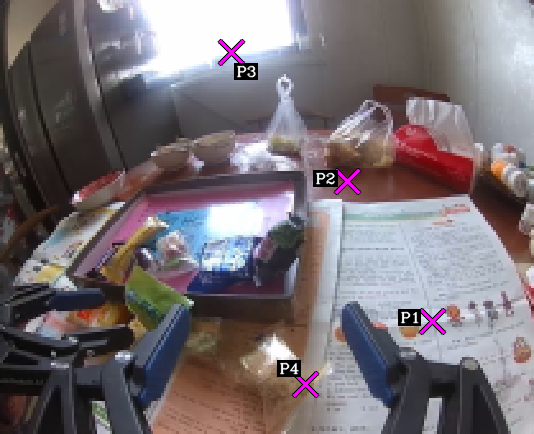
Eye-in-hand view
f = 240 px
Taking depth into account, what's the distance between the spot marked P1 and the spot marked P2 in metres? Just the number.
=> 0.277
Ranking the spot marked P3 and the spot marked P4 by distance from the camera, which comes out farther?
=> spot marked P3
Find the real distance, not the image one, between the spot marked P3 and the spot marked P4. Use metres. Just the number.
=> 1.547
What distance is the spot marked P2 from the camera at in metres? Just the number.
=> 0.389
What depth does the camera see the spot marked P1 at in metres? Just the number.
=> 0.157
